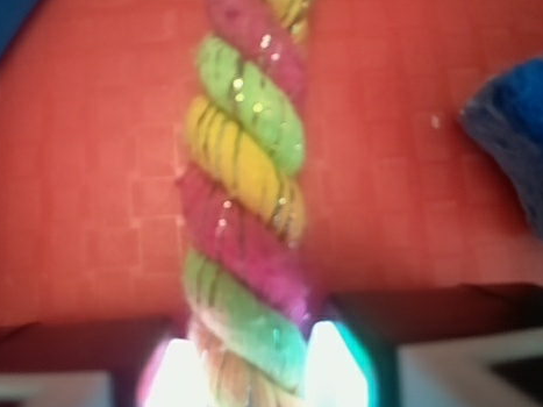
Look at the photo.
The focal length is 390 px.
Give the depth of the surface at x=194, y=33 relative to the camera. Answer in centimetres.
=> 7.0 centimetres, roughly.
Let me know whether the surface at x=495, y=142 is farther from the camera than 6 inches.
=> no
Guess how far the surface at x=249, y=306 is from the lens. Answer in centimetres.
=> I'd estimate 5.8 centimetres.
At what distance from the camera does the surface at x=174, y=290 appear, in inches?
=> It's about 2.6 inches away.
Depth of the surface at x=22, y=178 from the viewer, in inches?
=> Its depth is about 2.6 inches.
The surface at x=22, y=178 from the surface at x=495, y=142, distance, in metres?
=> I get 0.084 metres.
